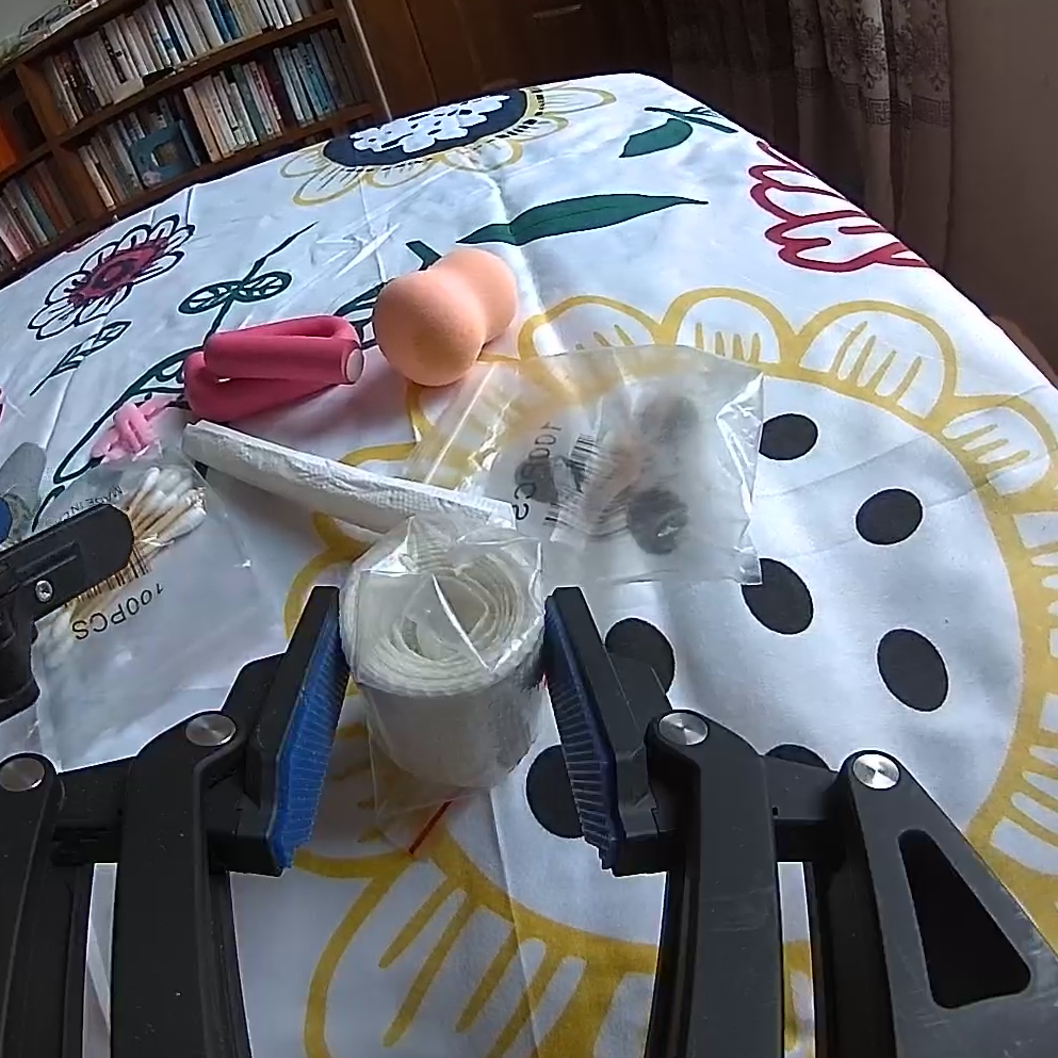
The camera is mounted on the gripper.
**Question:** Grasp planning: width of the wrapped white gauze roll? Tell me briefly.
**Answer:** Something like 3.1 centimeters.

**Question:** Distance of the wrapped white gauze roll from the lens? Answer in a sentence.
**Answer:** The camera is 9.7 centimeters from the wrapped white gauze roll.

